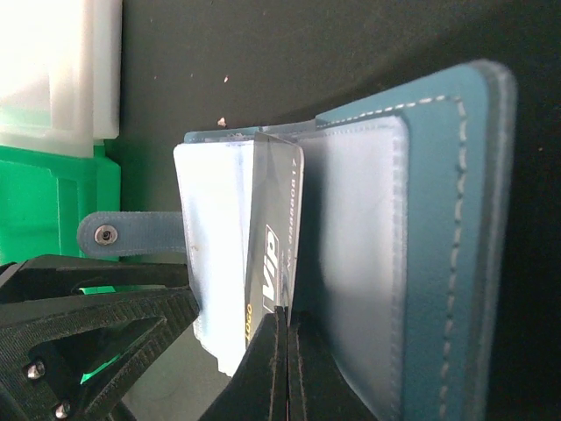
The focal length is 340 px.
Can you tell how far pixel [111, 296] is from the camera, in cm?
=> Around 14.3 centimetres.
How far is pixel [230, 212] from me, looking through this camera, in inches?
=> 5.1 inches from the camera.
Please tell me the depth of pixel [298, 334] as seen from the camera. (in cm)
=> 7.5 centimetres from the camera.
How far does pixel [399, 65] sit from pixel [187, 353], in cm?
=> Just about 19.1 centimetres.
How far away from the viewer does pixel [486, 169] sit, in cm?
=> It's about 5.9 centimetres away.
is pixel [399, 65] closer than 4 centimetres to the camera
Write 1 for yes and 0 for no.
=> 0
